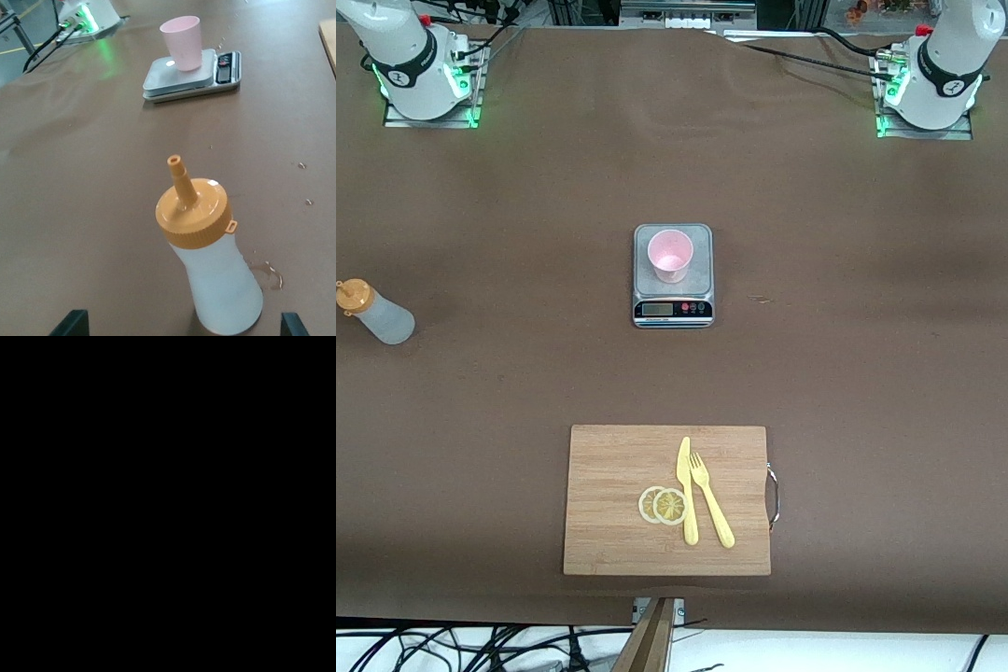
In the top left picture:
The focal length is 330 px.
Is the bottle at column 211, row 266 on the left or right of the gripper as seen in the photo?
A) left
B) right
B
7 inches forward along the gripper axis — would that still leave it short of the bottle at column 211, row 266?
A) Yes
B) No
B
